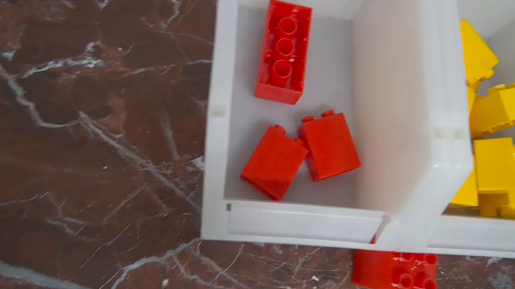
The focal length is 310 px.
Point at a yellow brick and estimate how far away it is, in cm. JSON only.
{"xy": [512, 104], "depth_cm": 19.6}
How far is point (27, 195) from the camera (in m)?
0.205
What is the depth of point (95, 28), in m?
0.232
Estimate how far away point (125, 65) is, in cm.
22.9
